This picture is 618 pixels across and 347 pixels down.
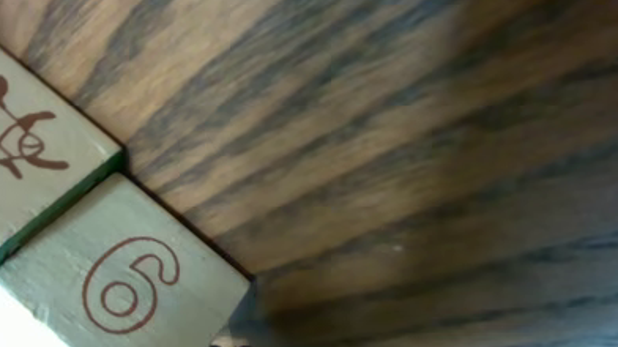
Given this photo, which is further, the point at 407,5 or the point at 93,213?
the point at 93,213

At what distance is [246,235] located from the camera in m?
0.083

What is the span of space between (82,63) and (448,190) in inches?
2.21

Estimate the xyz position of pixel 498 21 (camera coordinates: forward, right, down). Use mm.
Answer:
(54, 18, -15)

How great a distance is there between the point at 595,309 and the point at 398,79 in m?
0.038

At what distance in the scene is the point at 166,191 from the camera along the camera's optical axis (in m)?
0.084

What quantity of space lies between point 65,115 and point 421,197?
0.184 ft

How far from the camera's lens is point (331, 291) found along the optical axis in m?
0.083

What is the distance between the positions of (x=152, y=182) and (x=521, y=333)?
6.0 cm

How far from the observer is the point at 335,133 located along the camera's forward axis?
67mm

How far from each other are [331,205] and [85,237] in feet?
0.125

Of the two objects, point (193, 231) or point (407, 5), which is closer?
point (407, 5)

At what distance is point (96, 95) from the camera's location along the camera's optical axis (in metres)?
0.078

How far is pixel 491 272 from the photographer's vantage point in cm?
7.1

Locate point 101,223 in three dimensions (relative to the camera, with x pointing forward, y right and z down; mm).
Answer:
(78, -33, 8)

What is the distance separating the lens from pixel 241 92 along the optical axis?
69 mm

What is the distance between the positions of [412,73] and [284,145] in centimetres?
2.0

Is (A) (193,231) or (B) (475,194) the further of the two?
(A) (193,231)

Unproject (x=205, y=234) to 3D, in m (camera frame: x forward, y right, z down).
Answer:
(0.086, -0.018, 0.010)

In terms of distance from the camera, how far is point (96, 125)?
0.268 feet

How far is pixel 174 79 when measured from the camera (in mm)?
72
